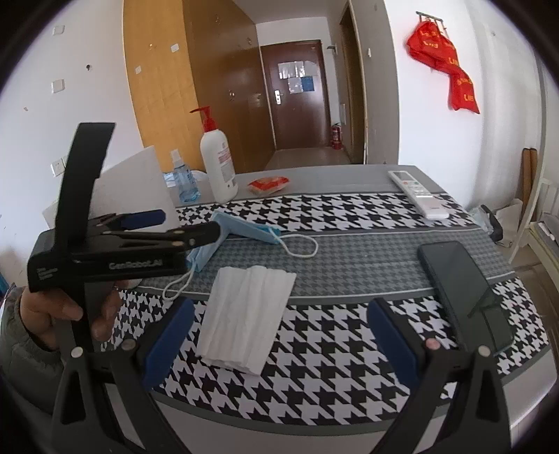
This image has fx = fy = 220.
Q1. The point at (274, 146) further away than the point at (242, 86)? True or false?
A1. true

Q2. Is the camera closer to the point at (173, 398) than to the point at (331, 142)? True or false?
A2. true

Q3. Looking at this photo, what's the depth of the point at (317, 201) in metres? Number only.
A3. 0.4

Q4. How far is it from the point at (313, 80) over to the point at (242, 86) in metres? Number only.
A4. 1.6

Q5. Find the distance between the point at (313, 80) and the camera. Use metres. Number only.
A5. 2.9

